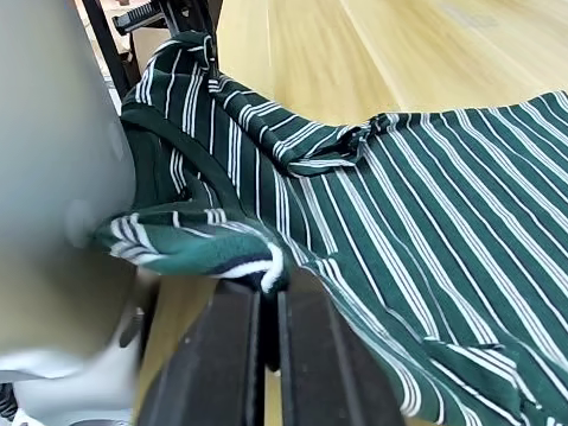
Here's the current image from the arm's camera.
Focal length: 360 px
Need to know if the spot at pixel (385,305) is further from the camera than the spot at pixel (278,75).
no

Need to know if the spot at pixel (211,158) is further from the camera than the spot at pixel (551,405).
yes

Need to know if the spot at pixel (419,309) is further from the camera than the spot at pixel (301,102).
no

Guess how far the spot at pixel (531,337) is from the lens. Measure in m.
0.200 meters

